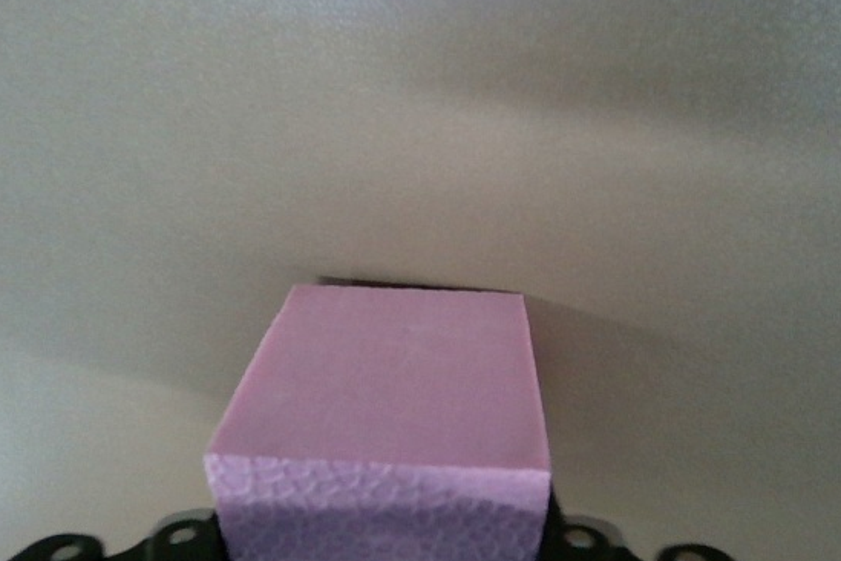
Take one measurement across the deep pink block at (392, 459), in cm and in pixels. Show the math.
True span ≈ 5.9 cm
Opposite edges: (206, 459), (547, 459)
Apparent span = 547 - 206 = 341 px
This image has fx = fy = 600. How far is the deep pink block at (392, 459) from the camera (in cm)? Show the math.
Depth = focal length * true span / apparent span = 600 * 5.9 / 341 = 10.4 cm
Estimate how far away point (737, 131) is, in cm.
12.4
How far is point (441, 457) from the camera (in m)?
0.101
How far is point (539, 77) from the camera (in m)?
0.126
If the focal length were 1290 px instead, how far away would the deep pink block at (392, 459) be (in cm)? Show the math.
Depth = focal length * true span / apparent span = 1290 * 5.9 / 341 = 22.3 cm
